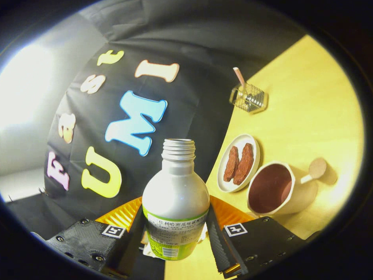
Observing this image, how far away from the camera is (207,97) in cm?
69.2

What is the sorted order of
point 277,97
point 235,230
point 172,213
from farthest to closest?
point 277,97
point 172,213
point 235,230

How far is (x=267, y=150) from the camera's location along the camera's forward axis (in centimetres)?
30.2

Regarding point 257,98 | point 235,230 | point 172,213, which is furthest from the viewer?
point 257,98

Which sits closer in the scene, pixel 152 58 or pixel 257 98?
pixel 257 98

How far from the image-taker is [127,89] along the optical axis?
2.272ft

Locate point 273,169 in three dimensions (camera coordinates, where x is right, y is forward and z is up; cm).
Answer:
(11.5, 13.9, -4.3)

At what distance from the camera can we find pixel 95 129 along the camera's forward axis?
65.9cm

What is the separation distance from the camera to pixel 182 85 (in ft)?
2.287

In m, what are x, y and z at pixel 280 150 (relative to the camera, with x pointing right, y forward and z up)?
(0.227, 0.253, -0.028)

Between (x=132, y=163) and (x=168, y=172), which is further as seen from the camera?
(x=132, y=163)

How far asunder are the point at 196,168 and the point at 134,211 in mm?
573

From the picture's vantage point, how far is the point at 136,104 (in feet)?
2.231

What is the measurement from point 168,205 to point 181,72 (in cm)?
82.5

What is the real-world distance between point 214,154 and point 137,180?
17.43 inches

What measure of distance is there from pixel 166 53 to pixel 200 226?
104.3 cm

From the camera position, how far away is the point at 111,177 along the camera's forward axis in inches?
24.87

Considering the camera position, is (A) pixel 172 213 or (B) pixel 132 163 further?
(B) pixel 132 163

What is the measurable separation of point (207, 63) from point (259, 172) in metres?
0.855

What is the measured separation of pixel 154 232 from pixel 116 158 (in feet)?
2.167

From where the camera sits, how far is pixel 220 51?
72.3 centimetres

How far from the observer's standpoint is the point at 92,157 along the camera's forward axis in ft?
2.100

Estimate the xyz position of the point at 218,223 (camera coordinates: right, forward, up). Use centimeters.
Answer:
(2.7, 7.8, -7.3)
